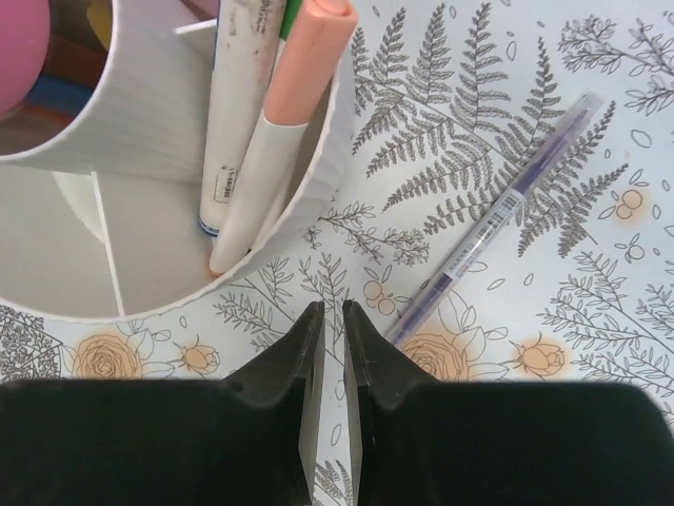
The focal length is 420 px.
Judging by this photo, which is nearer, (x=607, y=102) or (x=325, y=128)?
(x=325, y=128)

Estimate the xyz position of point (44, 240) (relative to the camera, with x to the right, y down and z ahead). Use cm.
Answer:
(-11.3, -0.6, 15.8)

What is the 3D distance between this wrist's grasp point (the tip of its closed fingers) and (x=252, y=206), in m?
0.048

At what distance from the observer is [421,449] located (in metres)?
0.039

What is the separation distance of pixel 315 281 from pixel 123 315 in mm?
104

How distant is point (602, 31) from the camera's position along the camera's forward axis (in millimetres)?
180

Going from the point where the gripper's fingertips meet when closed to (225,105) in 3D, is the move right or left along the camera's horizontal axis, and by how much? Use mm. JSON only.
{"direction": "left", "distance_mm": 29}

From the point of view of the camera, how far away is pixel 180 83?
0.108 m

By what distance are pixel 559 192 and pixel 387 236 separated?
0.082 metres

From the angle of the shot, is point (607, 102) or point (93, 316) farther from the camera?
point (607, 102)

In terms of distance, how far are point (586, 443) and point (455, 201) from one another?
0.567 ft

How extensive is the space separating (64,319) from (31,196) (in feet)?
0.266

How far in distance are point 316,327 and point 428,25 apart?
15.1 centimetres

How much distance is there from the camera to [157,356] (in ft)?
0.727

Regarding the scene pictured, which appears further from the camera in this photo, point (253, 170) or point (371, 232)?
point (371, 232)

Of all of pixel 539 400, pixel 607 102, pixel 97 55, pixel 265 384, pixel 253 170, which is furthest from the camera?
pixel 607 102

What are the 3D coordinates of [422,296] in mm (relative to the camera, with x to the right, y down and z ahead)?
(40, 18, 195)

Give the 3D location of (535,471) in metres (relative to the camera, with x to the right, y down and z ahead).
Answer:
(0.014, 0.016, 0.030)

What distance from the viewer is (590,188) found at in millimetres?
187

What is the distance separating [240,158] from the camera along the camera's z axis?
4.94 inches

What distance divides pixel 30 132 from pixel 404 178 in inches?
5.70

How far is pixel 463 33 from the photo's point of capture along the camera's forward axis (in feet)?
0.612

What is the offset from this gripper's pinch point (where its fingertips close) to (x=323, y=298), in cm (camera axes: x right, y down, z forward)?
(-0.5, 0.1, 5.8)

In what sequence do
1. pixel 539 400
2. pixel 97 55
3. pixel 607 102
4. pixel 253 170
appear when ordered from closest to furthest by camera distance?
pixel 539 400 → pixel 97 55 → pixel 253 170 → pixel 607 102

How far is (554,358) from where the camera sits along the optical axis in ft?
0.647

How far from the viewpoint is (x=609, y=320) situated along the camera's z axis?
19.2cm

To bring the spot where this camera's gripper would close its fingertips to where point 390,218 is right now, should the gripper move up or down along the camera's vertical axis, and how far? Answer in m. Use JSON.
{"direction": "up", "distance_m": 0.038}
